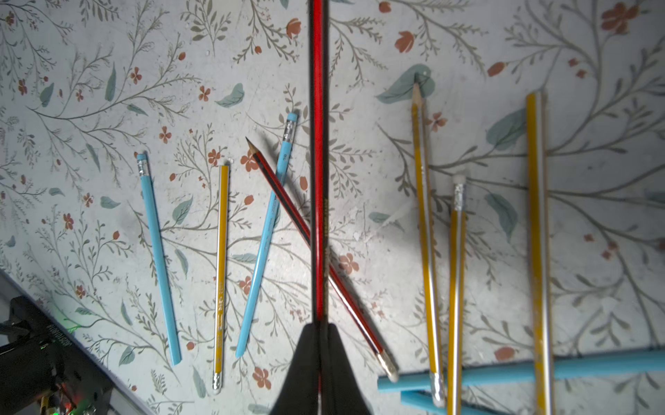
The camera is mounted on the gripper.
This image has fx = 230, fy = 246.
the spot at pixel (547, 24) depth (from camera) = 12.0 cm
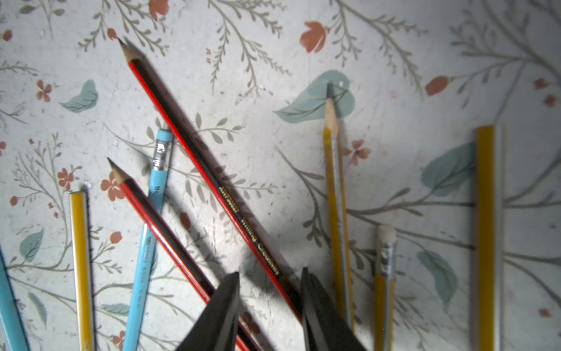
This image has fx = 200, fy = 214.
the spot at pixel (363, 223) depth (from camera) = 8.9 cm
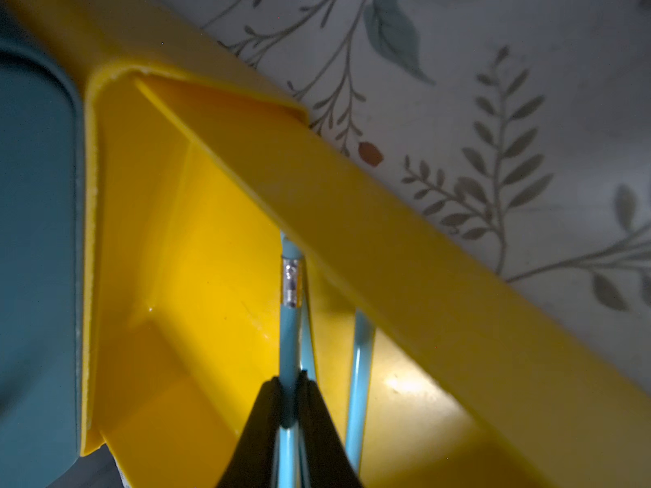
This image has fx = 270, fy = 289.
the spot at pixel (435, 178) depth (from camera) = 9.0 cm
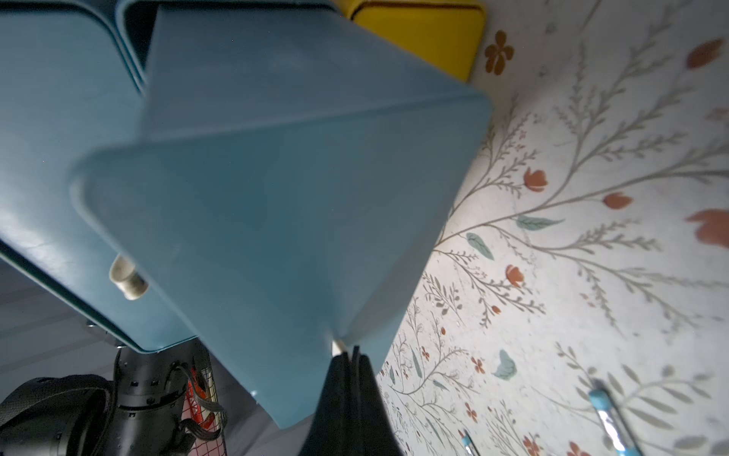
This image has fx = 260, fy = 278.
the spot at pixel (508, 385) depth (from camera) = 17.1 cm
